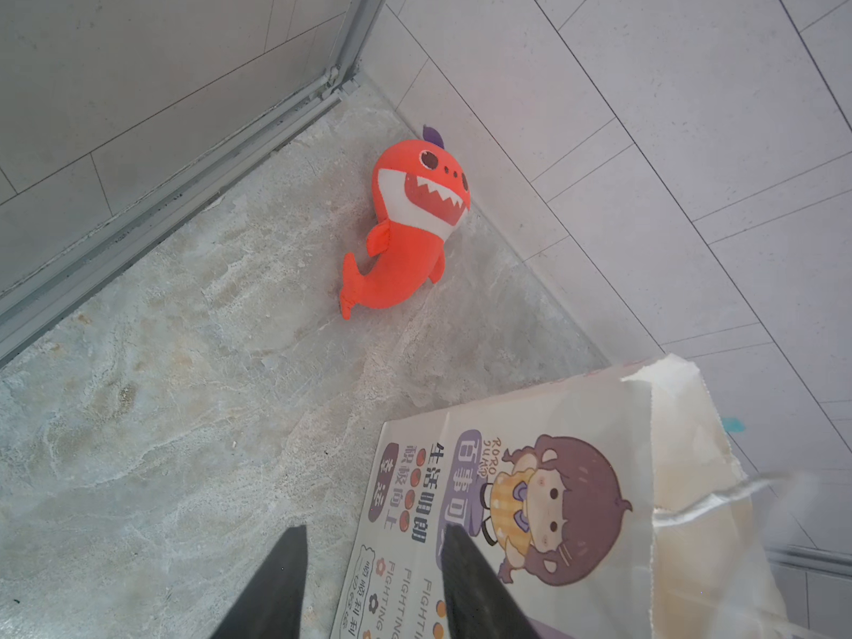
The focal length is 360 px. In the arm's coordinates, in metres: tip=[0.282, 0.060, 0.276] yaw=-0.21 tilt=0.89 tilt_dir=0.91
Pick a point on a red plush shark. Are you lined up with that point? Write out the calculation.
Red plush shark: pixel (407, 229)
Where the gripper would land if lowered straight down: (230, 482)
Error right in the picture ~ 0.144 m
Error up in the picture ~ 0.240 m
Picture right, in the arm's axes = (cos(yaw), sin(yaw)) = (cos(-0.21), sin(-0.21)) = (0.978, -0.208)
Picture up, in the arm's axes = (-sin(yaw), cos(yaw)) = (0.208, 0.978)
Move = error right * picture right + error up * picture up = 0.144 * (0.978, -0.208) + 0.240 * (0.208, 0.978) = (0.191, 0.205) m
Target = tip + move = (0.282, 0.060) + (0.191, 0.205) = (0.473, 0.265) m
Length of the move = sqrt(0.191**2 + 0.205**2) = 0.280 m
Lined up (within 0.02 m)? 0.280 >= 0.02, so no
